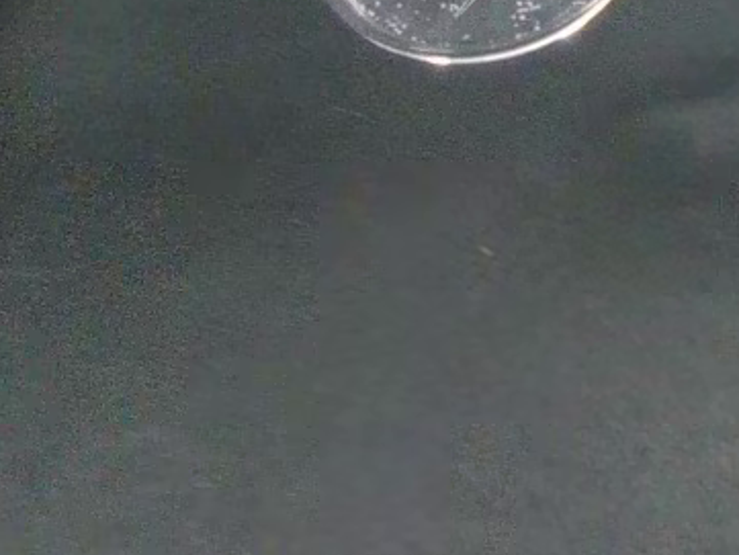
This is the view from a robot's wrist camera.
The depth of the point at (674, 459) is 194 mm.
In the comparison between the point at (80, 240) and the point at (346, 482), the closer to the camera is the point at (346, 482).
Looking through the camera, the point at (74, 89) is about 325 mm away.
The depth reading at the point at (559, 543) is 187 mm.
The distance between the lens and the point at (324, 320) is 237 mm.
